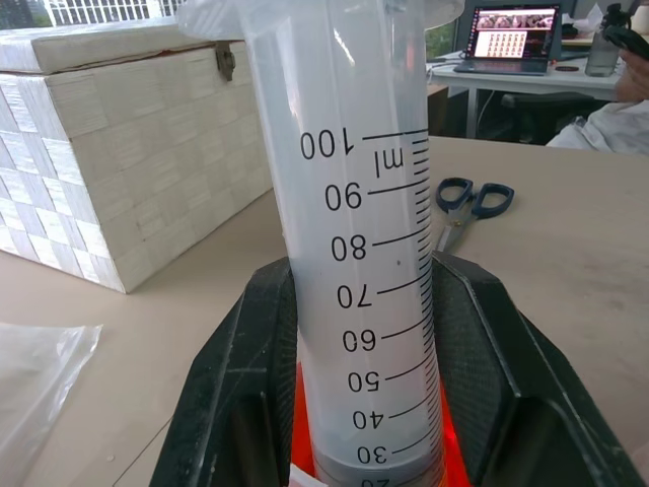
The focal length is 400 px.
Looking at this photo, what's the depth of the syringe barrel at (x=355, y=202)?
about 78 millimeters
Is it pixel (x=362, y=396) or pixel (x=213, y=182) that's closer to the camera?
pixel (x=362, y=396)
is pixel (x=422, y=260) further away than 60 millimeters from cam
yes
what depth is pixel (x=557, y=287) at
about 289 millimeters
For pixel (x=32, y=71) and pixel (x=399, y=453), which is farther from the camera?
pixel (x=32, y=71)
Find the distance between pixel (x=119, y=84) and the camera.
about 262 millimeters
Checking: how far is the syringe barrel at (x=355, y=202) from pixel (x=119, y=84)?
about 252 millimeters
